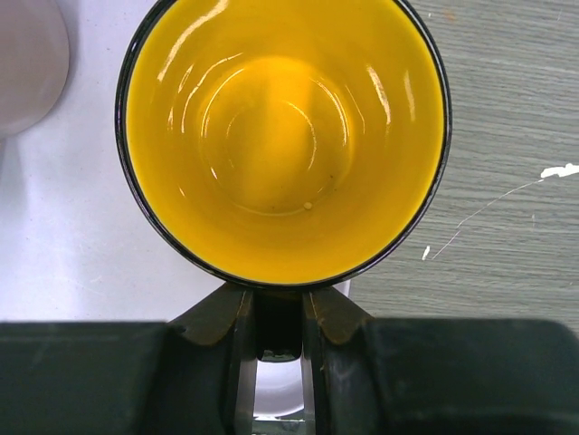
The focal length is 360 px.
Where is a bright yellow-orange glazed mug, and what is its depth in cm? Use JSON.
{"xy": [284, 124], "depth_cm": 14.7}
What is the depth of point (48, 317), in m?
0.185
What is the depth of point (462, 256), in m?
0.200
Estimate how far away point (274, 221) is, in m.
0.145
